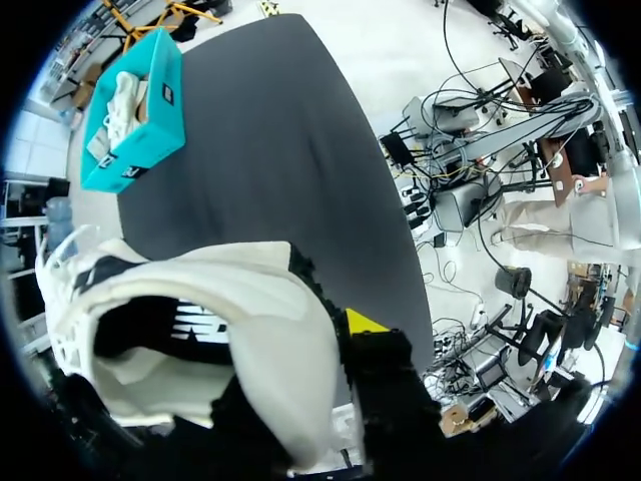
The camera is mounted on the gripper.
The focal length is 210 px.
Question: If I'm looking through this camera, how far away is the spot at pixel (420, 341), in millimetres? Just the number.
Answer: 468

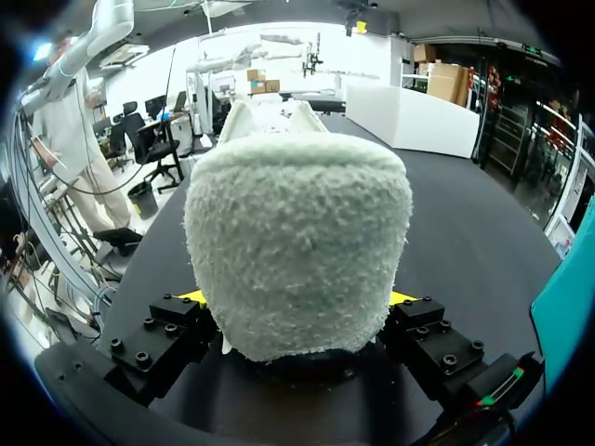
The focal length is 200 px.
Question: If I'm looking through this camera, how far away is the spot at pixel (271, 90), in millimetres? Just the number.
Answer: 3354

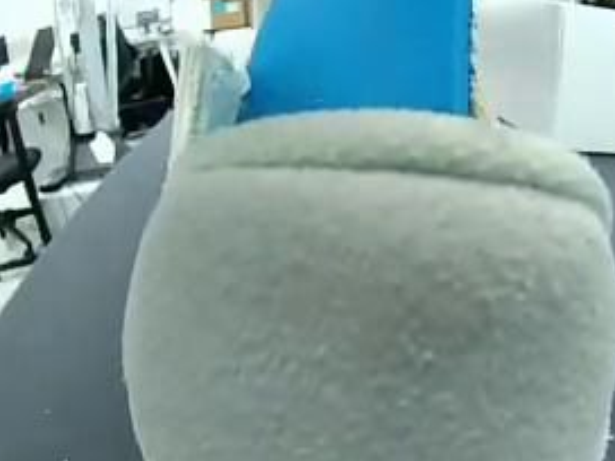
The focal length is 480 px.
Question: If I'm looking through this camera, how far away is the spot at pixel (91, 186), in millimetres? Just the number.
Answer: 1739

